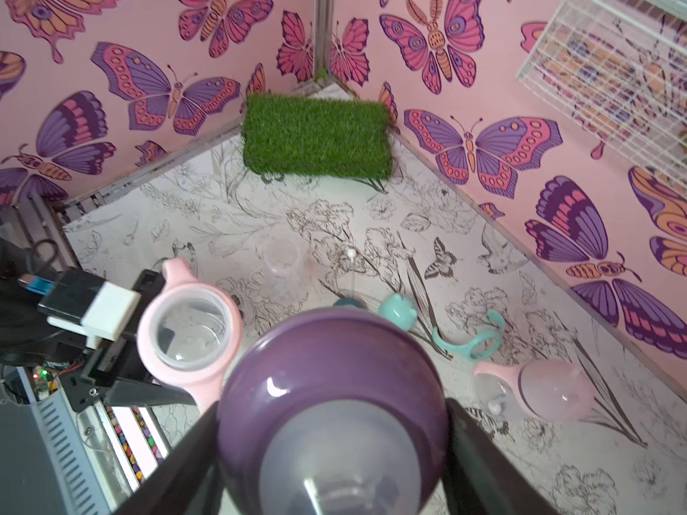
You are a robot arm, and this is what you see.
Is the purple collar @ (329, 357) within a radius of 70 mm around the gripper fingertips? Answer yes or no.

Yes.

